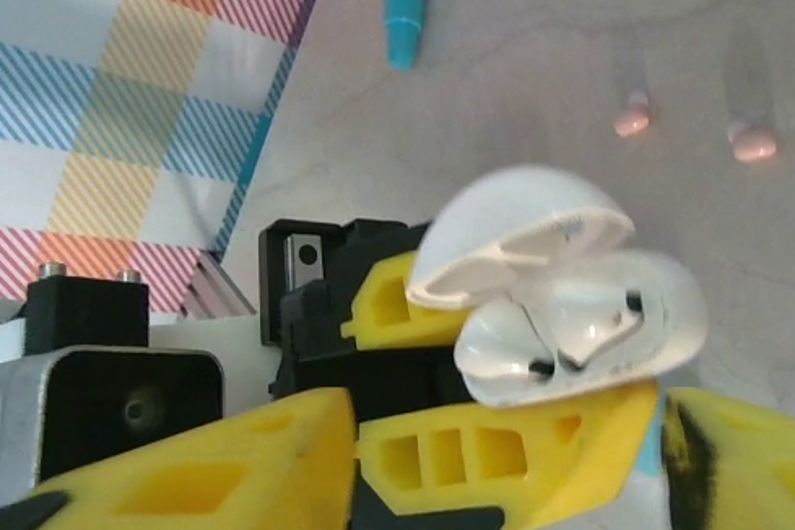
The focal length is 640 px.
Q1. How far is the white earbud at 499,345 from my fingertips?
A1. 25 mm

